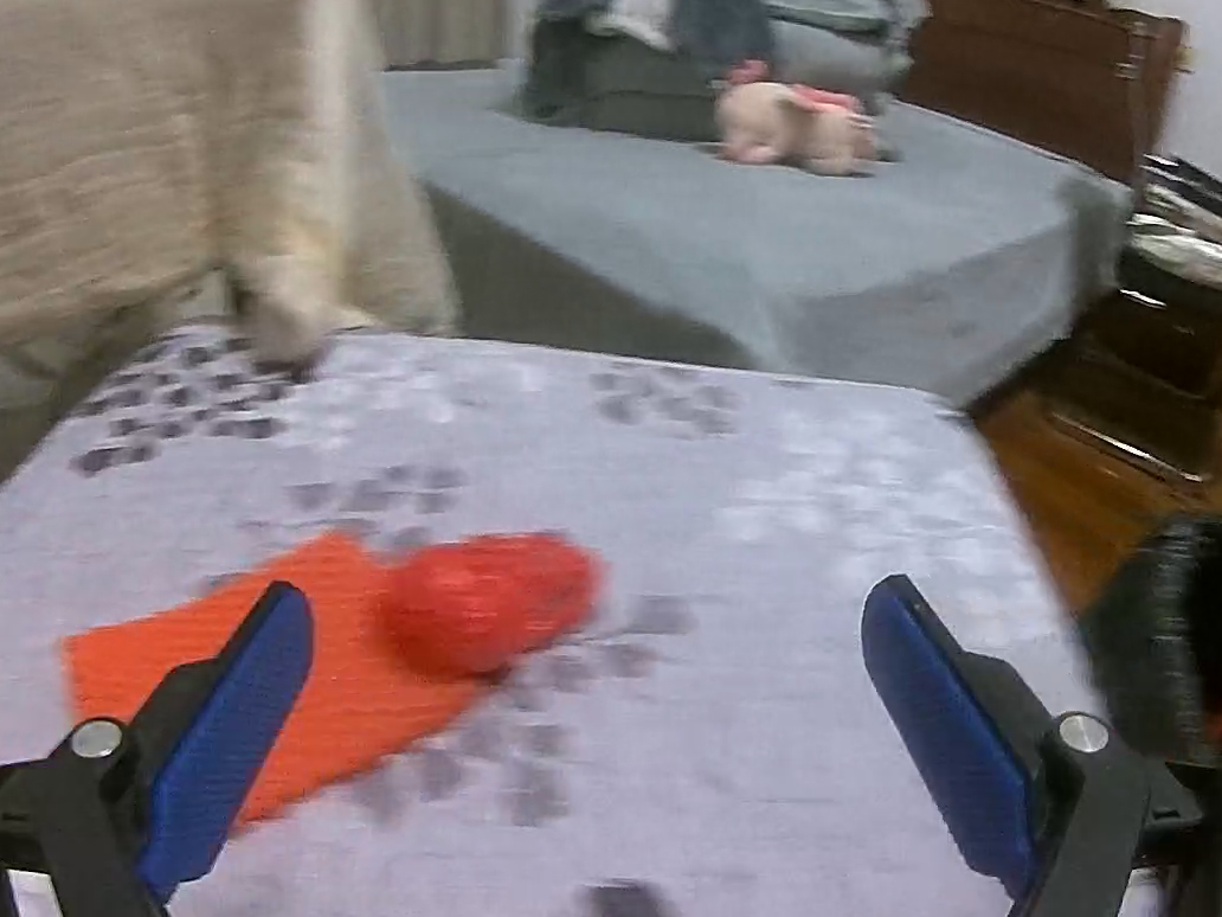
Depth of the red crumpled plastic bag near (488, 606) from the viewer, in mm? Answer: 241 mm
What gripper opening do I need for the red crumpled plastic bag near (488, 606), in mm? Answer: 53 mm
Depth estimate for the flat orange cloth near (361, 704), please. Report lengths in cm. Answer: 22.9 cm
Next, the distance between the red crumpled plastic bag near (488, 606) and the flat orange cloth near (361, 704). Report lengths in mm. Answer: 59 mm
